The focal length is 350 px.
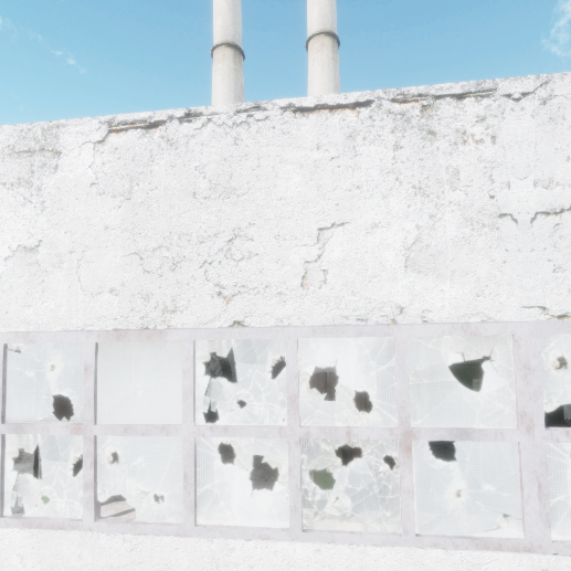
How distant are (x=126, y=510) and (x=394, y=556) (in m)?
8.69

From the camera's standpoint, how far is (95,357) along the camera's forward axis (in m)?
4.66

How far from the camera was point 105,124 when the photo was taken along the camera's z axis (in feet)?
15.8

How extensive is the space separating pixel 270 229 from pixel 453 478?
10.7 meters

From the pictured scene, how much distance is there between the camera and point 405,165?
4.13 meters

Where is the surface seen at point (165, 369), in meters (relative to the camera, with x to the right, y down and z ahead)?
(-4.65, 3.28, 13.94)

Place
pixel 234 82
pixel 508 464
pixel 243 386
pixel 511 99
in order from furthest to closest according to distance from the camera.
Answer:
pixel 234 82 → pixel 243 386 → pixel 508 464 → pixel 511 99

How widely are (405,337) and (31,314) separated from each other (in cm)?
477

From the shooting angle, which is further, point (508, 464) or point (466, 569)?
point (508, 464)

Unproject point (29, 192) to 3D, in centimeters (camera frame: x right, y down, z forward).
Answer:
(-340, -123, 494)

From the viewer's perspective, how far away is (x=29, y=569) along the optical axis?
4524 millimetres

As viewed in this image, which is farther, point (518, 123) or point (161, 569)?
point (161, 569)

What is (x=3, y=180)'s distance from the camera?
502 cm

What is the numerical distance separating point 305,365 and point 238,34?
1016 inches

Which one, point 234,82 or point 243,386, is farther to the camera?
point 234,82

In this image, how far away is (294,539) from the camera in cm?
405

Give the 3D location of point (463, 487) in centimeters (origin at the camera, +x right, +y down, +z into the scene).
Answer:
(527, 598, 1003)

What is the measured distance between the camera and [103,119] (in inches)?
190

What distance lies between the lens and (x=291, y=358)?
4.21 metres

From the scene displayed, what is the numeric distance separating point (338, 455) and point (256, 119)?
8.66 meters

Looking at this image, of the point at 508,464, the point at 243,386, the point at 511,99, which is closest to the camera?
the point at 511,99

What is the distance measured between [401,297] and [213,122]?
3.19 metres

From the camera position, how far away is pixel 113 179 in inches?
187
